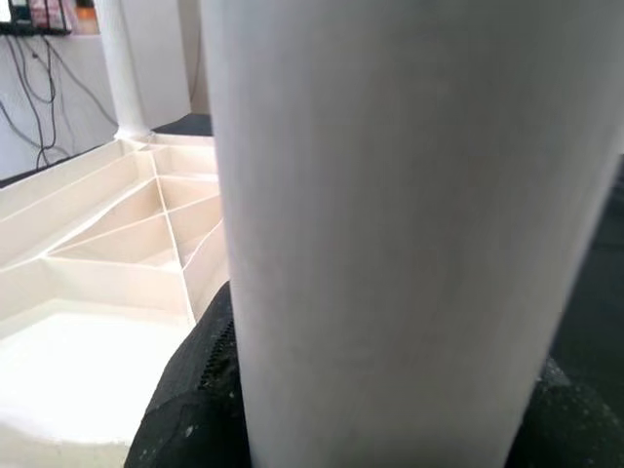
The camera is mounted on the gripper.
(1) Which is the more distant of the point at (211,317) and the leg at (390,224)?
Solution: the point at (211,317)
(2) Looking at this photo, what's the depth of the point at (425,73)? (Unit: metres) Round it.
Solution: about 0.04 metres
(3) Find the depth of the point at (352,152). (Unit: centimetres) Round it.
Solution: about 4 centimetres
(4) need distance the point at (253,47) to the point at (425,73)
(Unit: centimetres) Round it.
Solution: about 2 centimetres
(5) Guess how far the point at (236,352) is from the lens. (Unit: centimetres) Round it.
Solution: about 6 centimetres
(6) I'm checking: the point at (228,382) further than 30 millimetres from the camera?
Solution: yes
